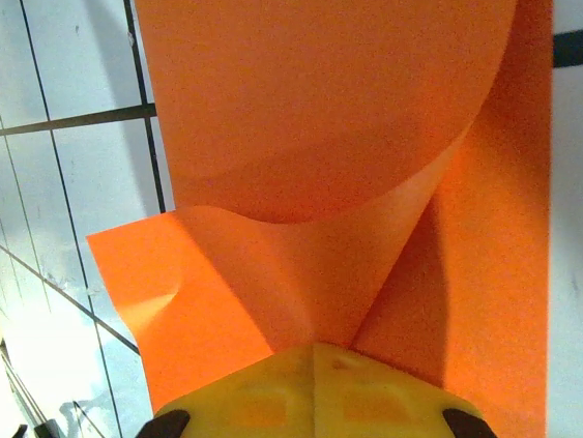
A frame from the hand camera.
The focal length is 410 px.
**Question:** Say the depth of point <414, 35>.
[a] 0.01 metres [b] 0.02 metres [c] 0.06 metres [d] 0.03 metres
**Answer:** c

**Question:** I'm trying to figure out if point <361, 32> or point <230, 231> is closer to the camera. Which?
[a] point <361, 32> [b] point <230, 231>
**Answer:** a

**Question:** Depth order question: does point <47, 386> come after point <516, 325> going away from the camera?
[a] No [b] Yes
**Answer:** b

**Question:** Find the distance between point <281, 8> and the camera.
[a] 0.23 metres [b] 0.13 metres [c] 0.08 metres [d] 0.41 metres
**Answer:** c

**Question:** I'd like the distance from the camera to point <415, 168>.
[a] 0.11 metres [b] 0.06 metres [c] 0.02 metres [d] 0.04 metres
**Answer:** b

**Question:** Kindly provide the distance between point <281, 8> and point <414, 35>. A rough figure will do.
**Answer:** 0.03 metres

